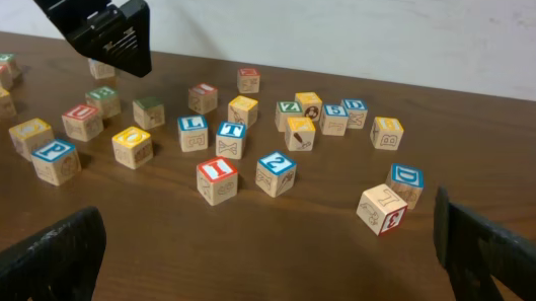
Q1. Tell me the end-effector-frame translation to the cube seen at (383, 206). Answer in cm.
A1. right by 10.5, down by 12.6, forward by 16.6

